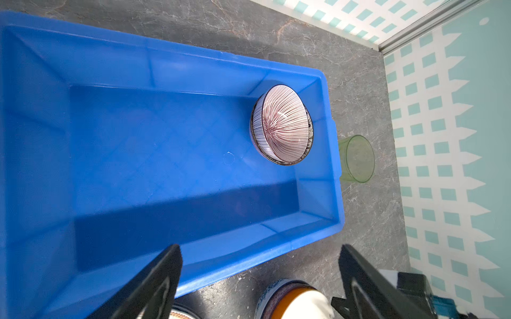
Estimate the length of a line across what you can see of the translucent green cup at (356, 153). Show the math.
Physical span ~ 7.9 cm
Edge pixels: (356, 135), (357, 181)
Span in the image = sqrt((357 - 356)**2 + (181 - 135)**2) = 46 px
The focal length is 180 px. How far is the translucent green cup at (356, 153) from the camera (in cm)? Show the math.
Depth = focal length * physical span / span in the image = 180 * 7.9 / 46 = 30.9 cm
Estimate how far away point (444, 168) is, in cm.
49.5
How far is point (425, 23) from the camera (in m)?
0.503
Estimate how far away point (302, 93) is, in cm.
32.8
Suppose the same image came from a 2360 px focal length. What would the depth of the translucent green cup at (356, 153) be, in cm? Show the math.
Depth = focal length * physical span / span in the image = 2360 * 7.9 / 46 = 405.3 cm
